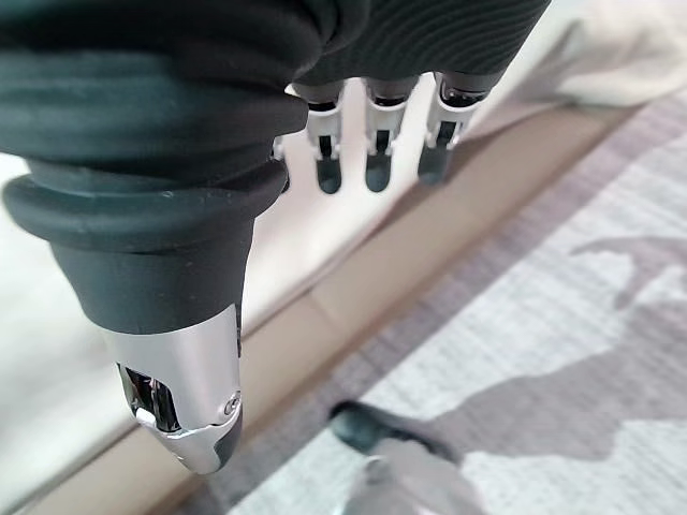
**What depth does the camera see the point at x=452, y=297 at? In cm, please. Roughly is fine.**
About 62 cm

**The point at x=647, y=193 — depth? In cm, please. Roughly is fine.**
About 65 cm

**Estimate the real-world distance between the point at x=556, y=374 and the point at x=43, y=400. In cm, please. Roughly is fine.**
About 67 cm

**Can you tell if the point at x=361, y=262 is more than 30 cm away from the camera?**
Yes

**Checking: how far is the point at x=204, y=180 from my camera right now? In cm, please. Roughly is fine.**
About 5 cm

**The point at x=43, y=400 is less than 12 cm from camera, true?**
No

